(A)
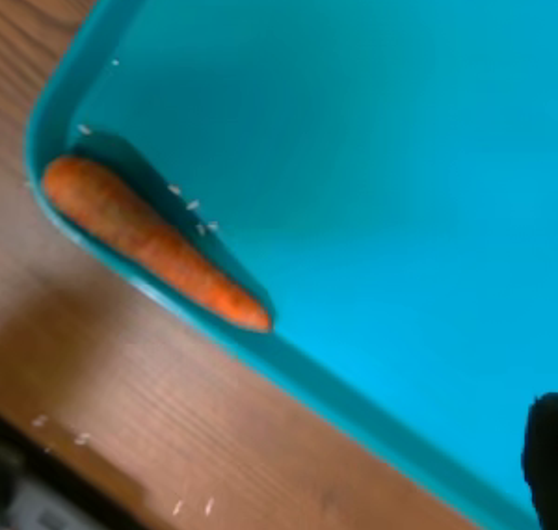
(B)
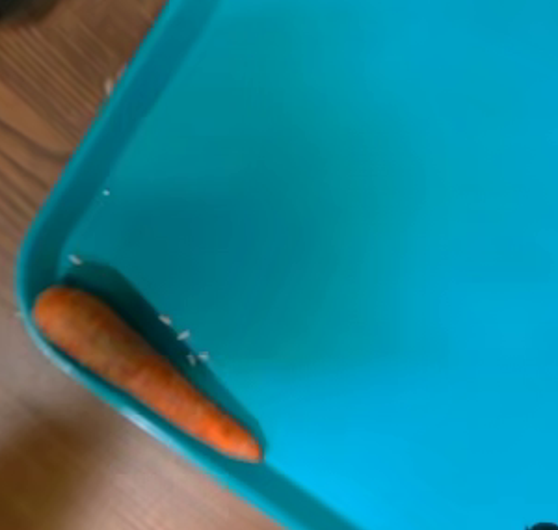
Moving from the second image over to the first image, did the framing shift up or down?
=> down
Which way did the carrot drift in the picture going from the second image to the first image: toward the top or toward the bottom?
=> toward the top
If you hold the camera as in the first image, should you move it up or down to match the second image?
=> up
